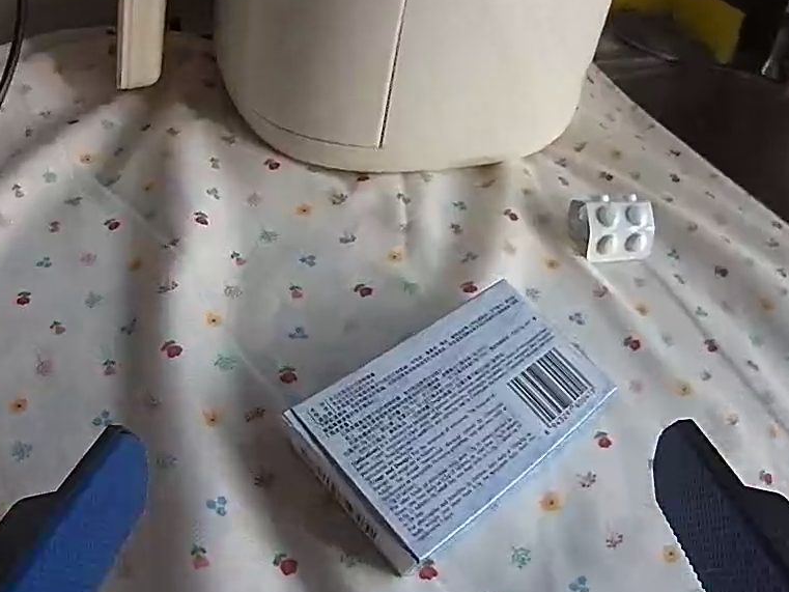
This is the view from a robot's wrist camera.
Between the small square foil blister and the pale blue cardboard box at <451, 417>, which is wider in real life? pale blue cardboard box
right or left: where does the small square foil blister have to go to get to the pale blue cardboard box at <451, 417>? left
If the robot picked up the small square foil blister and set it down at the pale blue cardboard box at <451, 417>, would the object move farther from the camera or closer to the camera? closer
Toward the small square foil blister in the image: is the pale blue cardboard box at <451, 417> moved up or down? up
